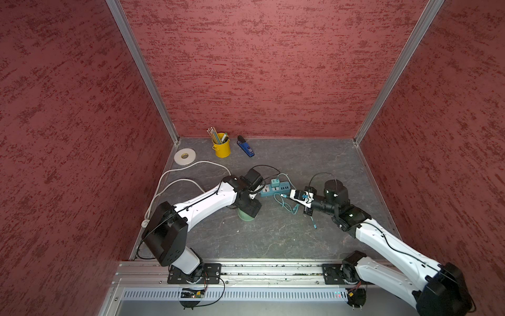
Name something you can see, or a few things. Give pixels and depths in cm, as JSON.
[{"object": "yellow pencil cup", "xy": [222, 149], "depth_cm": 107.7}, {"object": "blue black stapler", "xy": [241, 141], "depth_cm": 117.6}, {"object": "aluminium base rail", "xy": [226, 288], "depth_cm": 73.2}, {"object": "colored pencils bundle", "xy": [211, 131], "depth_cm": 102.3}, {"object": "white tape roll", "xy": [183, 156], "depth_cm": 113.1}]
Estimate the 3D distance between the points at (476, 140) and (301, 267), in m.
0.737
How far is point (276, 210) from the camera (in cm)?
93.2
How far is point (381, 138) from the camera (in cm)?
104.4
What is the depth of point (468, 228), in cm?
61.3
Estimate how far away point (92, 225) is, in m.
0.648
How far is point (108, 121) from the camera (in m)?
0.711
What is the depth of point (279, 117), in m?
1.122
